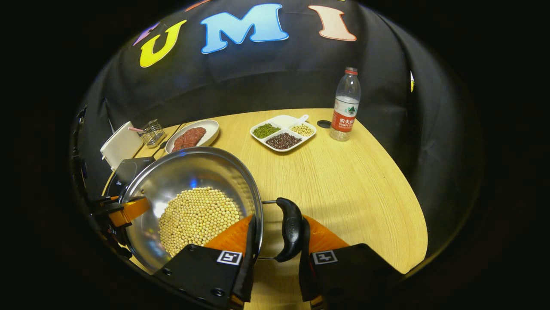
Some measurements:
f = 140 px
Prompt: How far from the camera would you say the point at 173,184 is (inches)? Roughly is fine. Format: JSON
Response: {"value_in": 8}

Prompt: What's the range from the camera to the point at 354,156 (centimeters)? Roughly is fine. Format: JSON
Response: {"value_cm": 30}

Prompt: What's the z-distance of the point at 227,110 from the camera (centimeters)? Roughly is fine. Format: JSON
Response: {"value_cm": 56}

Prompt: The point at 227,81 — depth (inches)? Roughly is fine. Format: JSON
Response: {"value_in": 18}

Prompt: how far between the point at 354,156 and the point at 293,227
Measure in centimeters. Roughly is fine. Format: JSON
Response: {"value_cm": 28}

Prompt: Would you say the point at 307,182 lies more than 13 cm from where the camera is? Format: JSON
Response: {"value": true}

